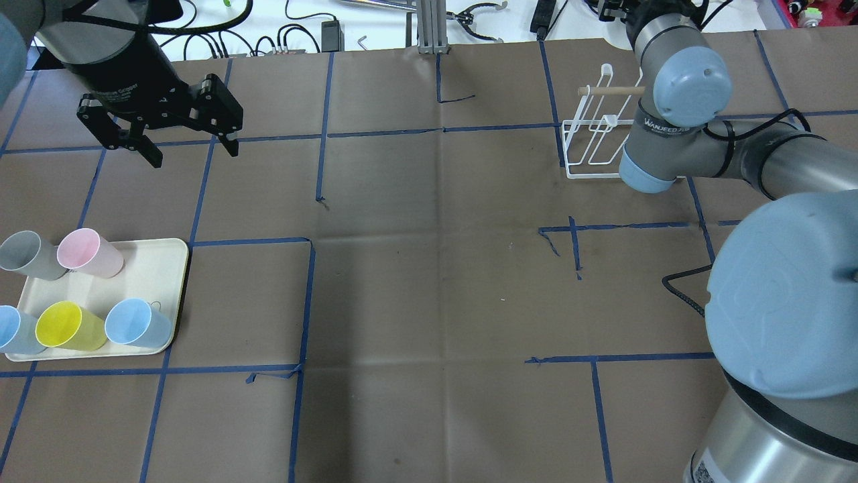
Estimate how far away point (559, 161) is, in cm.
93.5
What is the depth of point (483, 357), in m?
0.784
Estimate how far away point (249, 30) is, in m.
1.245
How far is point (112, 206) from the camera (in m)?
0.949
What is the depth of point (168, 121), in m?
0.479
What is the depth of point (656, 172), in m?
0.611
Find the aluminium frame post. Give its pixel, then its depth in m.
(431, 14), 0.970 m
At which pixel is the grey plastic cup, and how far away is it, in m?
(22, 252), 0.860 m
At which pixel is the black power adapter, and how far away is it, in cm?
(332, 37), 120.5 cm
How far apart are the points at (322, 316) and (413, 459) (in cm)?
28.2
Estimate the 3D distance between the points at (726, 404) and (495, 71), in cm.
86.2
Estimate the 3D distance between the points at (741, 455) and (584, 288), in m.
0.513
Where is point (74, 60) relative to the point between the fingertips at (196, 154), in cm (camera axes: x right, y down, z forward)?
-1.3, -4.5, -17.4
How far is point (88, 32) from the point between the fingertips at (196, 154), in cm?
19.9
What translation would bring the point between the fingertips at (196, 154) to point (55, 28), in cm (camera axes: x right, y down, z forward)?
-0.7, -5.9, -20.1
